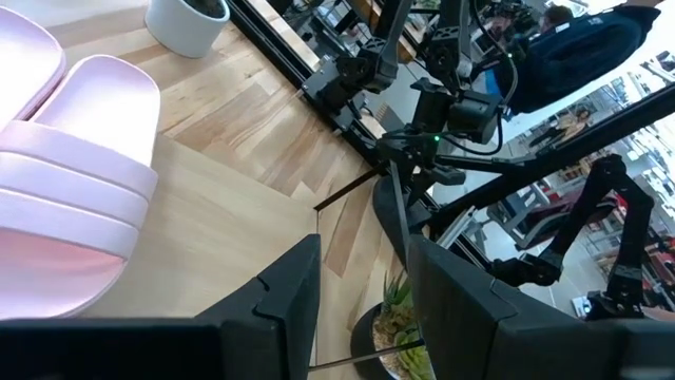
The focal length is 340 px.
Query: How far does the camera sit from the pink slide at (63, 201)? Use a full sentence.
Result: The distance between the lens and the pink slide at (63, 201) is 217 millimeters.
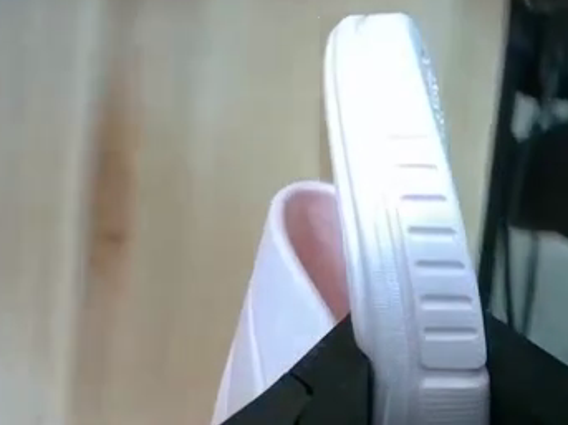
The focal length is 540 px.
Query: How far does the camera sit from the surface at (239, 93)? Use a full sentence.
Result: The distance between the lens and the surface at (239, 93) is 226 millimeters.
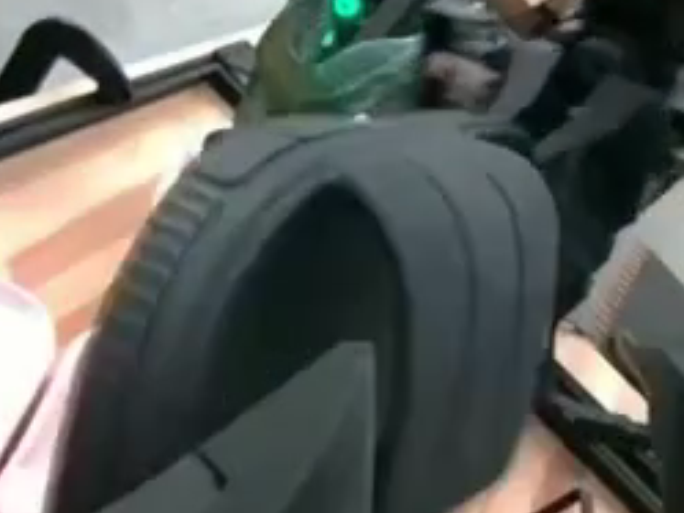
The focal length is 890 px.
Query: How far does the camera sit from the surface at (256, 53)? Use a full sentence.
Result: The distance between the lens and the surface at (256, 53) is 637 millimeters.
